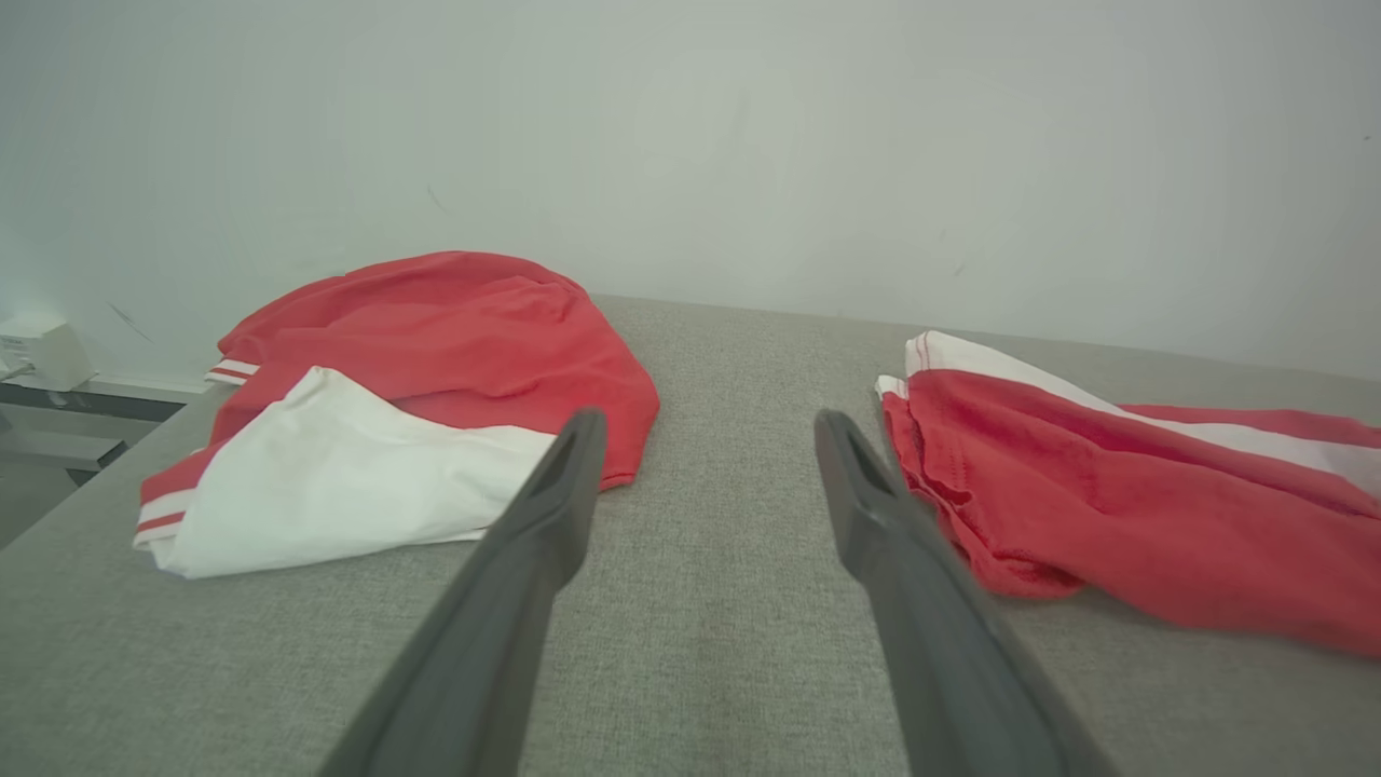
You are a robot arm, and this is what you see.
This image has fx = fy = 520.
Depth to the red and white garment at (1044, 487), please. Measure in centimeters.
21.9
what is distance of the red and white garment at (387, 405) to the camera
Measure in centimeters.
23.5
